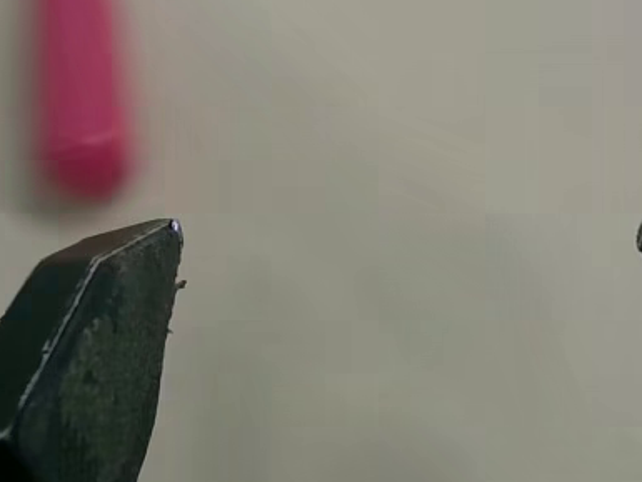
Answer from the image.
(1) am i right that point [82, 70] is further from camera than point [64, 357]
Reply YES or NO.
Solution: YES.
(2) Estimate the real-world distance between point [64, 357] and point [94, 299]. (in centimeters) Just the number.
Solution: 0.8
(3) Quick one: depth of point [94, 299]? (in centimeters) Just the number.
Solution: 6.8
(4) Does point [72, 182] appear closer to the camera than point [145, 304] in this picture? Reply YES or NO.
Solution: NO.
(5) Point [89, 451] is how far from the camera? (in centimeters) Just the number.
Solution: 6.5
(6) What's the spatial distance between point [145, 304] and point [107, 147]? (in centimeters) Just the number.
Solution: 7.6
